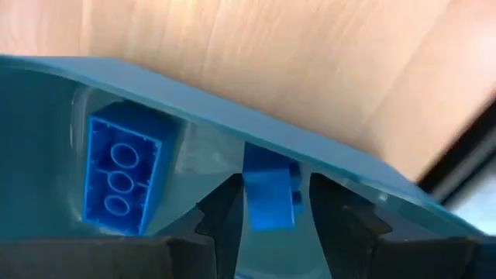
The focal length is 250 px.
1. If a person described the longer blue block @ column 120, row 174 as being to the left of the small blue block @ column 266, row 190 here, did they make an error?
no
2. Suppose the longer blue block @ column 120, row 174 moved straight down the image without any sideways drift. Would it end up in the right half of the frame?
no
